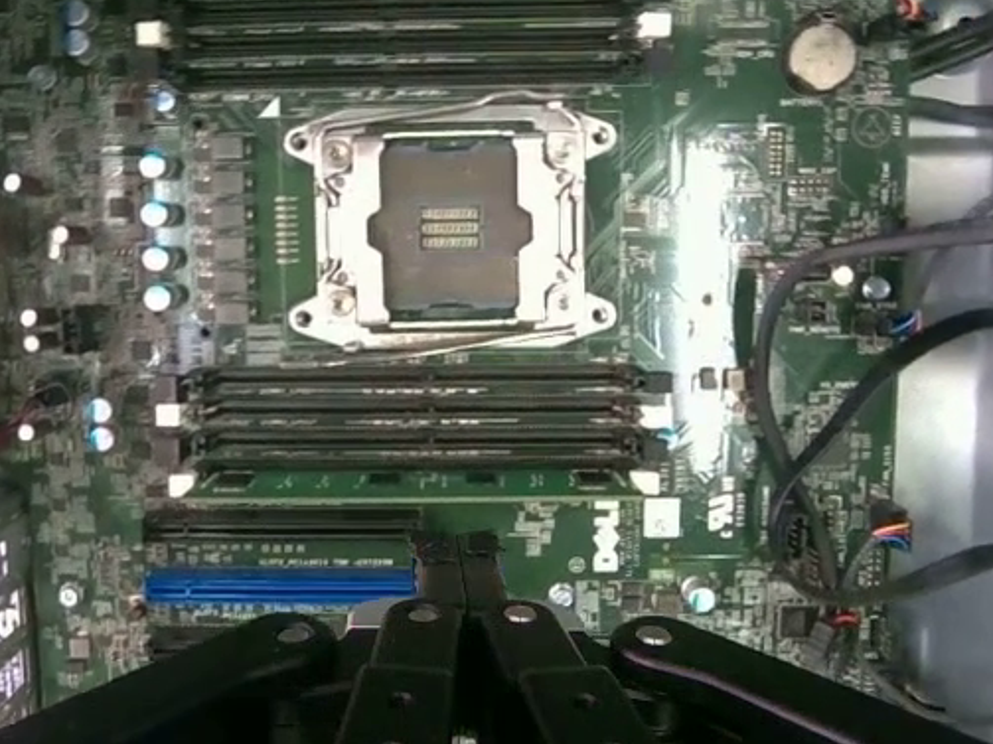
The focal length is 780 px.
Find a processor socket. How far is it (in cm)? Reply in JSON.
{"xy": [451, 206], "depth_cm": 24.5}
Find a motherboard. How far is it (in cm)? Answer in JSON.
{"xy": [368, 243], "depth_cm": 24.4}
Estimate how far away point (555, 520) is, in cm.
25.6
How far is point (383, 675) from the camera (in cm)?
8.8
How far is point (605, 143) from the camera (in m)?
0.243
